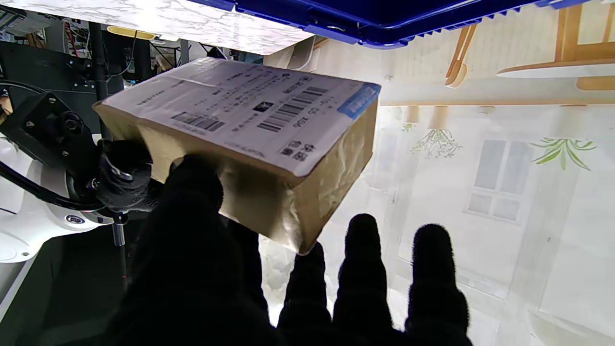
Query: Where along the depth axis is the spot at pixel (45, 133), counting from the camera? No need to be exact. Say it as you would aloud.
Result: seven inches
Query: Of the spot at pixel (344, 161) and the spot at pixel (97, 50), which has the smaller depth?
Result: the spot at pixel (344, 161)
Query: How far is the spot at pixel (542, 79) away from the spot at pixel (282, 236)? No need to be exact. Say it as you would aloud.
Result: twenty-three inches
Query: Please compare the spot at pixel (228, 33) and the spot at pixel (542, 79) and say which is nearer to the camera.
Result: the spot at pixel (542, 79)
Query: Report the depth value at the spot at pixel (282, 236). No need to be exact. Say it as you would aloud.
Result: four inches
